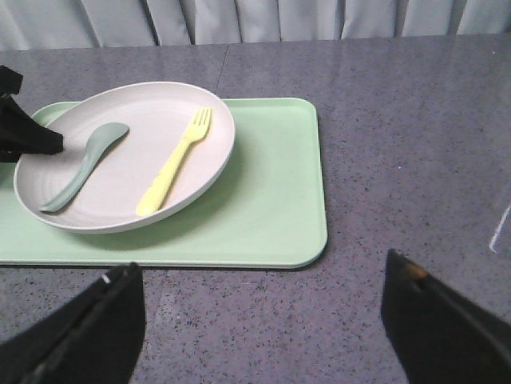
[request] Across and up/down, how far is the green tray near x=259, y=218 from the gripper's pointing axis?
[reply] 0.2 cm right, 9.7 cm down
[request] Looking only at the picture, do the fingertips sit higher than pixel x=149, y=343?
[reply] yes
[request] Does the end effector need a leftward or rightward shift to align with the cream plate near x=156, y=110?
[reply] left
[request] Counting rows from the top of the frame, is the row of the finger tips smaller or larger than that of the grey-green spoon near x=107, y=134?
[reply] larger
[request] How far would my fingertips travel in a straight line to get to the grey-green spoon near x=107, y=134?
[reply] ~42.0 cm
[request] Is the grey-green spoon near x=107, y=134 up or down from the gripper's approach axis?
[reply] down
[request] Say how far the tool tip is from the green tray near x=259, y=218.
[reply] ~27.0 cm
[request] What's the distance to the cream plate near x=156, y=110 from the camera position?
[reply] ~50.2 cm
